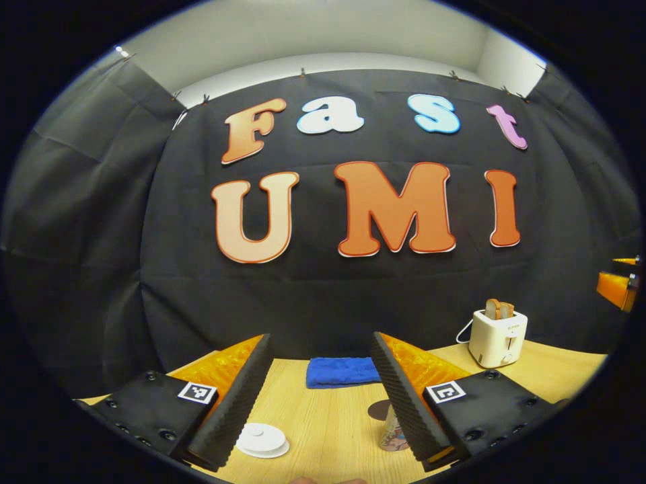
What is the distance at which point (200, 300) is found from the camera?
0.642 m

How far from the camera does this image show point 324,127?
66.2 centimetres

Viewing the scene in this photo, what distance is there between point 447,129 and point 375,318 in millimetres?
804

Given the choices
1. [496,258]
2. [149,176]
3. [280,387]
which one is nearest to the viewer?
[280,387]

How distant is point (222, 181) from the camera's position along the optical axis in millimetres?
705

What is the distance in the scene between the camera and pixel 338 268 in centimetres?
62.5

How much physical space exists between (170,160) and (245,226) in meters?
0.557

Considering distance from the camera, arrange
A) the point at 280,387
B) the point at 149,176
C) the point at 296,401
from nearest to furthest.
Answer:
the point at 296,401
the point at 280,387
the point at 149,176

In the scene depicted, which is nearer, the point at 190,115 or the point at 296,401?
the point at 296,401

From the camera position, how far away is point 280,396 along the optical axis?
388 mm

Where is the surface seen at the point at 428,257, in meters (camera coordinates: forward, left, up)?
(0.596, -0.319, -0.050)

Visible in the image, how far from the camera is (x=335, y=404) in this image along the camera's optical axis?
0.352 m

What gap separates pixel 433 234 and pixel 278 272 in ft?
1.614

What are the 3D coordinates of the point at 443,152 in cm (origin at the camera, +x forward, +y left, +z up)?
(59.8, -41.5, 35.2)

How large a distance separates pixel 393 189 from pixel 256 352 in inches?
24.17

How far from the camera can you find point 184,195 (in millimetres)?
708

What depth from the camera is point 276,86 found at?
0.760 metres

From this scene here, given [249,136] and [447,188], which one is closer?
[447,188]

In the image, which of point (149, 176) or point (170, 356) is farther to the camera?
point (149, 176)

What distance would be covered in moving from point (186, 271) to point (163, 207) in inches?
12.33

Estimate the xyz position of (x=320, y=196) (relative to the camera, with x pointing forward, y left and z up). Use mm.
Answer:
(640, 7, 157)

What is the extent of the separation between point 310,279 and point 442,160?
0.622m

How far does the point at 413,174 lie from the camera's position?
1.981 ft
